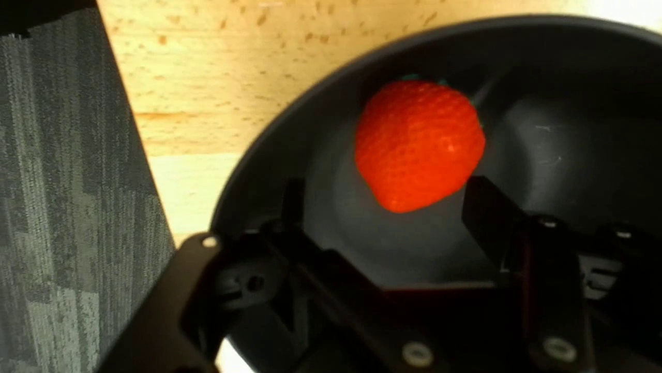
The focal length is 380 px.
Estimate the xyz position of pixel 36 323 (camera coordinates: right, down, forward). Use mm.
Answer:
(-1138, 519, 1464)

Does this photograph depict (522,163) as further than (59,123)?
No

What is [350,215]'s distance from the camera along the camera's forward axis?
18.4 centimetres

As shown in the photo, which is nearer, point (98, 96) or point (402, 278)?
point (402, 278)

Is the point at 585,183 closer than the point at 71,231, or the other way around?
the point at 585,183

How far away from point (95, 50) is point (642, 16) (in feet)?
3.642

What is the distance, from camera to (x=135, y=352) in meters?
0.074

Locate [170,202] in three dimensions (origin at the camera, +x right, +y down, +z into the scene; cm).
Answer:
(-7.6, 0.7, 17.8)

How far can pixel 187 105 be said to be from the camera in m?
0.155

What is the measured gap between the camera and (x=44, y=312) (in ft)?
4.699

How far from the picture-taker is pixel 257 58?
0.146m

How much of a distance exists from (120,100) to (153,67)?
102.6 cm

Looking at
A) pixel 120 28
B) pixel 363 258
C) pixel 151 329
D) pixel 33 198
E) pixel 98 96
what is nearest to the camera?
pixel 151 329

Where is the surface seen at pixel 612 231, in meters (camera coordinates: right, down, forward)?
(0.084, 0.013, 0.114)

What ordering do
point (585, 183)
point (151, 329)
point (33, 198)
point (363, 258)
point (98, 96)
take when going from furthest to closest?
point (33, 198) > point (98, 96) > point (363, 258) > point (585, 183) > point (151, 329)

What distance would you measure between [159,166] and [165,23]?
60 mm

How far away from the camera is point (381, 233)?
0.192m

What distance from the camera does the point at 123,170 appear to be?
44.67 inches

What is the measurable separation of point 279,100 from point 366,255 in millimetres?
90

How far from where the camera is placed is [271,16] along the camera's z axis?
0.455 ft

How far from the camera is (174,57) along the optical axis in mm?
145

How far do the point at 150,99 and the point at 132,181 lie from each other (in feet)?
3.725

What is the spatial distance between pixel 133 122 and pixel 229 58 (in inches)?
41.49
